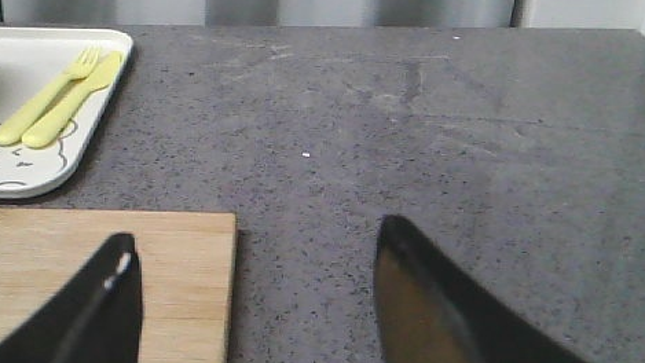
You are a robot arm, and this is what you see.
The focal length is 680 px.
Q1. distance from fingertips to the pale yellow fork?
A1. About 43.0 cm

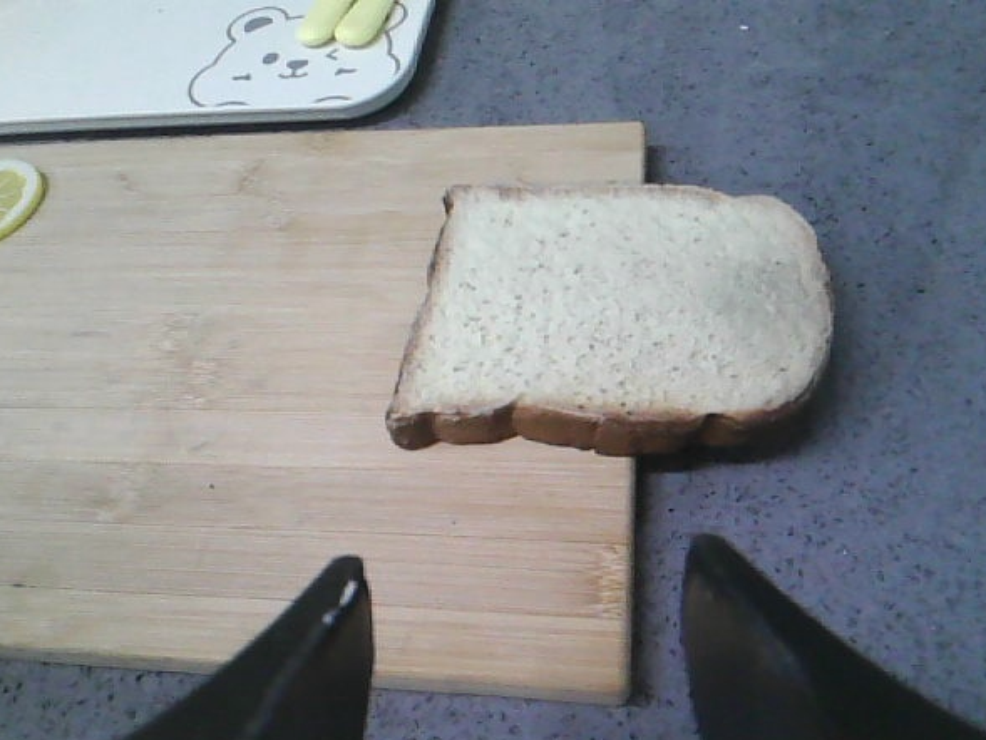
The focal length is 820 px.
Q2. distance from fingertips to the bread?
A2. About 16.5 cm

